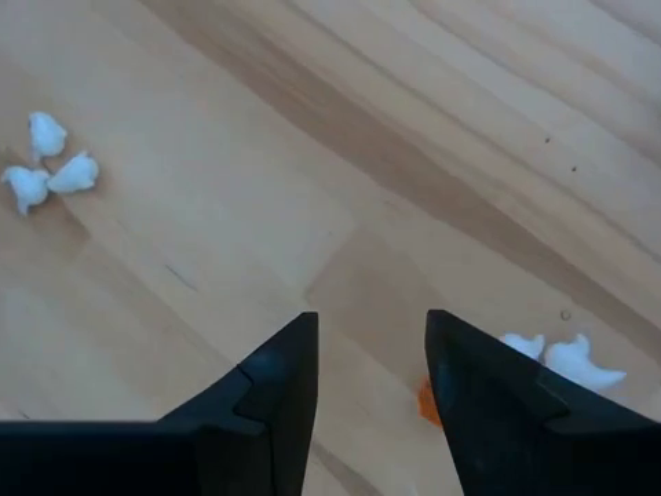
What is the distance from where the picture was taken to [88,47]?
248 mm

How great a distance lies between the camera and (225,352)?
0.700 feet

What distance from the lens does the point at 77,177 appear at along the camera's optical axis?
0.738 ft

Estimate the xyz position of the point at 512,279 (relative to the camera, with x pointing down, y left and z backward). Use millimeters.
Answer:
(15, -85, -207)

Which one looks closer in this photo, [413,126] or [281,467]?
[281,467]

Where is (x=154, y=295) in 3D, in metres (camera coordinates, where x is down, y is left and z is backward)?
(0.024, 0.087, -0.221)

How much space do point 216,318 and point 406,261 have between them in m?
0.096

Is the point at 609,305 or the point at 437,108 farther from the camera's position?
the point at 437,108

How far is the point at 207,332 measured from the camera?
0.708 ft

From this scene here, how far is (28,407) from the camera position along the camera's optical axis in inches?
8.56

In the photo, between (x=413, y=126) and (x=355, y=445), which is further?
(x=413, y=126)

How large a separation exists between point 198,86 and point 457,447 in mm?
219

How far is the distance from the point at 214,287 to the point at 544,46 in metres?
0.205

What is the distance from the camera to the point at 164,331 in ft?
0.714

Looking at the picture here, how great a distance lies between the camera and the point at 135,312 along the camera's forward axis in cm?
22.1

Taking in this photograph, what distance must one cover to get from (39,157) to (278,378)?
0.768 ft

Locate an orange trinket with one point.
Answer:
(426, 401)

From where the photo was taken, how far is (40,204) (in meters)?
0.235
